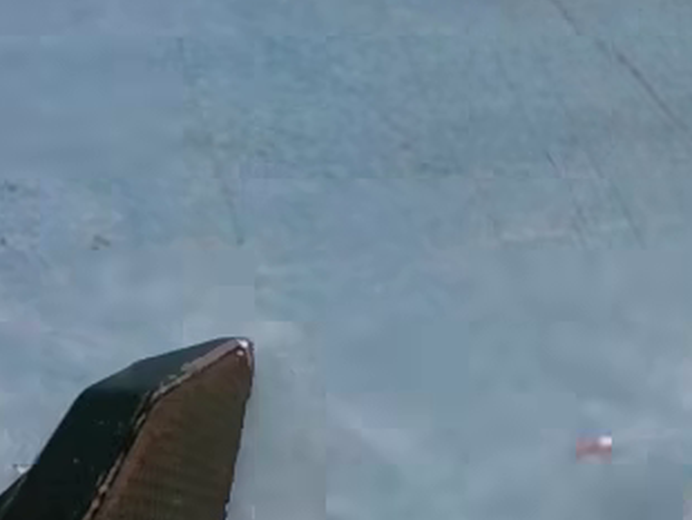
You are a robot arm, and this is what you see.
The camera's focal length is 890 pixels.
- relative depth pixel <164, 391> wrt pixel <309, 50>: -7.2 cm
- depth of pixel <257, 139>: 13.8 cm
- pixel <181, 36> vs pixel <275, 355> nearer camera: pixel <275, 355>
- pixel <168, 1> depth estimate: 15.4 cm
